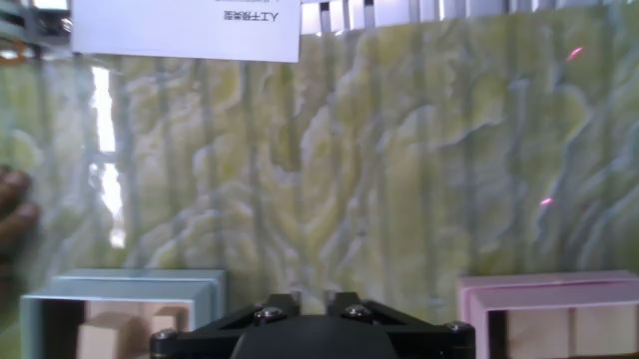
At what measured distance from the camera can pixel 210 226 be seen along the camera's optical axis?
0.419m

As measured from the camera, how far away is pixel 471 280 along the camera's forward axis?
1.374 ft

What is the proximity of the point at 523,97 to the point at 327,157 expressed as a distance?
0.615 feet

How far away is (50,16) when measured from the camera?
0.407 metres

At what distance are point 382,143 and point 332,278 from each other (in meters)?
0.135

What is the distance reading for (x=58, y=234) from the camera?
16.45 inches

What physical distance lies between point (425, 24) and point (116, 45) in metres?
0.282

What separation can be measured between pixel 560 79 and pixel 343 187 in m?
0.222

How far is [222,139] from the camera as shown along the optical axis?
1.362 feet

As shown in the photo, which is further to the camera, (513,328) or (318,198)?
(318,198)

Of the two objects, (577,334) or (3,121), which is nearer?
(577,334)

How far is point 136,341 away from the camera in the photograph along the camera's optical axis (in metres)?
0.362

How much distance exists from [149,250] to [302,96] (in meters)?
0.201

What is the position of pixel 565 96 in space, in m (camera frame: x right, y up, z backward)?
(0.223, 0.072, -0.416)

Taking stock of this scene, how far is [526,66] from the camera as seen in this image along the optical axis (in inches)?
16.30

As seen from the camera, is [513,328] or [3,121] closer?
[513,328]

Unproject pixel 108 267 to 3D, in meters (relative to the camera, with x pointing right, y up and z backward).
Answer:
(-0.198, -0.086, -0.420)

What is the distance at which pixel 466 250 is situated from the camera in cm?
42.2

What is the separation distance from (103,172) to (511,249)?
0.384 m

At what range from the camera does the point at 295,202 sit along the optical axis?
41.8 centimetres

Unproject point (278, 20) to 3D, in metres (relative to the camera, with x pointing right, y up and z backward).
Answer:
(-0.040, 0.141, -0.411)
